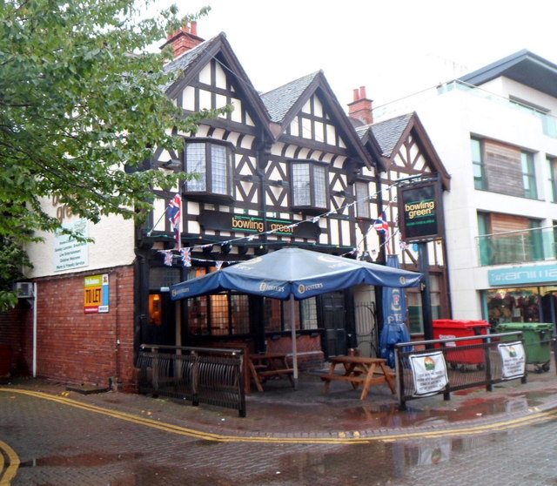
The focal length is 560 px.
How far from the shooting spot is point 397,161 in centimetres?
1942

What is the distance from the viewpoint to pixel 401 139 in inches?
755

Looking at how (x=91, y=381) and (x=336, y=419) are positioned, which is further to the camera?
(x=91, y=381)

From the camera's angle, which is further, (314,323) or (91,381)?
(314,323)

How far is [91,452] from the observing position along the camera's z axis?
7.43m

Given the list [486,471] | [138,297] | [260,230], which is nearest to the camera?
[486,471]

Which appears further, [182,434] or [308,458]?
[182,434]

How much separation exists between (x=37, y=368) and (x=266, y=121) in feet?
30.6

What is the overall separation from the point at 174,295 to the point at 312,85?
7.68m

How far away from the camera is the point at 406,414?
9.12m

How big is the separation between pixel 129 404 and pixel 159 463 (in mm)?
4313

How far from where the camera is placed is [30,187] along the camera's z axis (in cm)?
763

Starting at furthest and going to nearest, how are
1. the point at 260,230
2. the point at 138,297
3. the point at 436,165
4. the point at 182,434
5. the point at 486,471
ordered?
1. the point at 436,165
2. the point at 260,230
3. the point at 138,297
4. the point at 182,434
5. the point at 486,471

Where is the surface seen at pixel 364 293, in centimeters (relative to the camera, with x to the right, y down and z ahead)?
(274, 163, 1789)

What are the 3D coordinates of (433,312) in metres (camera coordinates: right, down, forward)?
(5.52, 2.46, 19.89)

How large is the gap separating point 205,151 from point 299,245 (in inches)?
149

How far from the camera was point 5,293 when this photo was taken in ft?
24.4

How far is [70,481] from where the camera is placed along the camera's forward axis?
620 centimetres

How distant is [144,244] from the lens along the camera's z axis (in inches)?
483

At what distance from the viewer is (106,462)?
6.90 metres

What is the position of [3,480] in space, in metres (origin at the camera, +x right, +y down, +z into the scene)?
(-3.12, 2.69, 6.35)

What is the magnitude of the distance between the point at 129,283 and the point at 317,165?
21.5ft

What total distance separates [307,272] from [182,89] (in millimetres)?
5676
